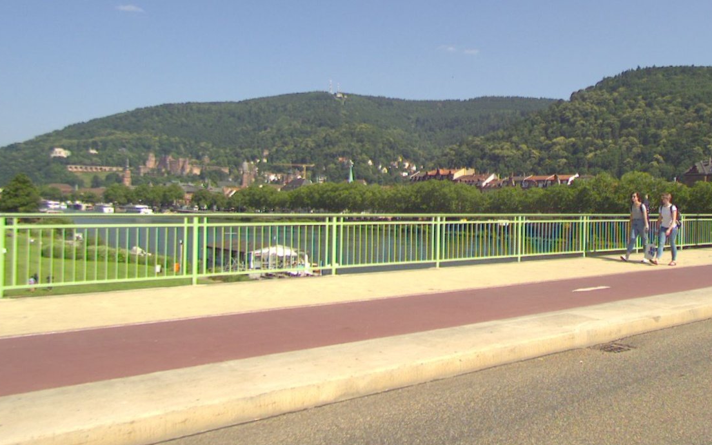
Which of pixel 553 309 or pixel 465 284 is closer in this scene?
pixel 553 309

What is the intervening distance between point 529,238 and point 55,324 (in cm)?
1010

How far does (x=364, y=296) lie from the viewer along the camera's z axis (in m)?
8.88

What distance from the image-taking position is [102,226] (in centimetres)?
920

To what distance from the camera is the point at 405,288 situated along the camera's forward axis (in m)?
9.64

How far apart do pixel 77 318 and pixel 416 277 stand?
18.2 ft

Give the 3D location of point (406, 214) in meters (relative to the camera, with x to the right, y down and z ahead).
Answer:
(0.98, -0.15, 12.17)

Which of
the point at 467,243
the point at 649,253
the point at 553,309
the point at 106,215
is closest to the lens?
the point at 553,309

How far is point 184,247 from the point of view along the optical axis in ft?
32.1

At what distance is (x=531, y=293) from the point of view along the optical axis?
927 centimetres

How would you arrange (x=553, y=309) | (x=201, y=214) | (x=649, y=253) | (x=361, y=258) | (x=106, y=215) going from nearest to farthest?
(x=553, y=309)
(x=106, y=215)
(x=201, y=214)
(x=361, y=258)
(x=649, y=253)

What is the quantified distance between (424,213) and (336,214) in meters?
2.01

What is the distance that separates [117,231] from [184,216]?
991 millimetres

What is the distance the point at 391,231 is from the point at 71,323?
244 inches

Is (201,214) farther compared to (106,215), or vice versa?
(201,214)

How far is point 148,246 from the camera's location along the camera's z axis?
956 cm

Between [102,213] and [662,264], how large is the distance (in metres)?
11.2

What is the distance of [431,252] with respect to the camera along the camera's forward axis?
493 inches

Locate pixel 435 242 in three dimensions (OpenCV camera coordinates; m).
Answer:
(1.58, 0.38, 12.63)

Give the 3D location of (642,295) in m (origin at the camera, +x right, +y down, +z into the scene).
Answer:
(4.32, 1.06, 9.27)

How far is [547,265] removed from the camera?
42.9ft

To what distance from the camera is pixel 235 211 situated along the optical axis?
10.2 m

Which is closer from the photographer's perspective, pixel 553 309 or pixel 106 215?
pixel 553 309
